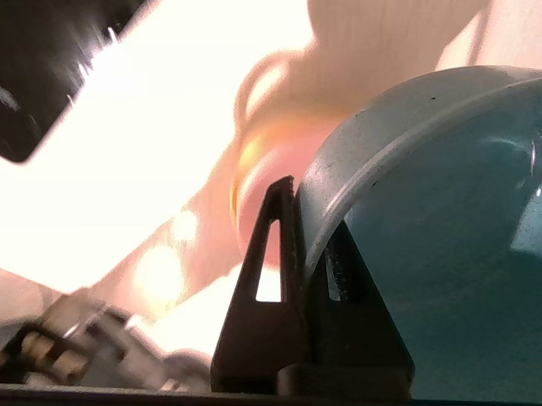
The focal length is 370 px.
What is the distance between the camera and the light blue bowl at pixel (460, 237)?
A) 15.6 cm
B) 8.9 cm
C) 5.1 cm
A) 15.6 cm
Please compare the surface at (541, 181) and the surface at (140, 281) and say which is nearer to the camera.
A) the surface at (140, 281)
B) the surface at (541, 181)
B) the surface at (541, 181)
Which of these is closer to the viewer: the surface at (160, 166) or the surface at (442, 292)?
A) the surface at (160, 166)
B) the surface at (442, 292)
B) the surface at (442, 292)
